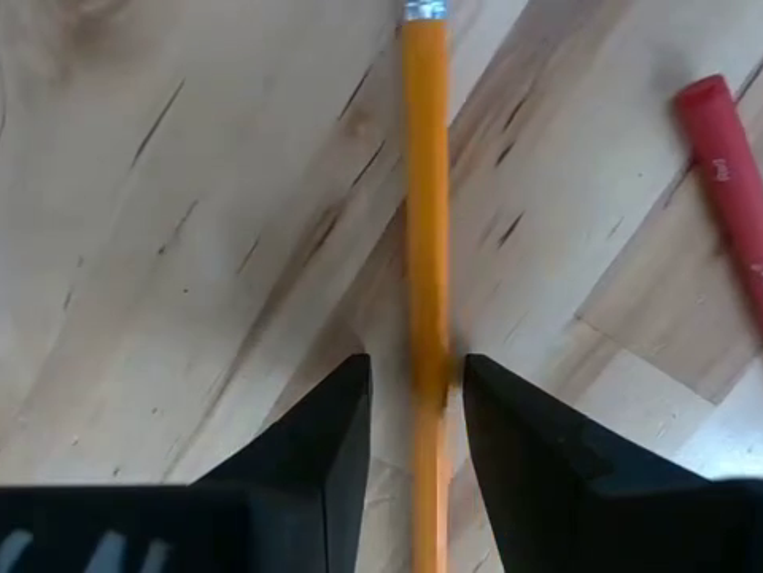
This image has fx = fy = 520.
Were the red crayon exchanged with an item placed at the very middle of the picture, in which direction, left or right, would the red crayon be carried? -> Left
Is the red crayon closest to the right or left edge of the photo? -> Right
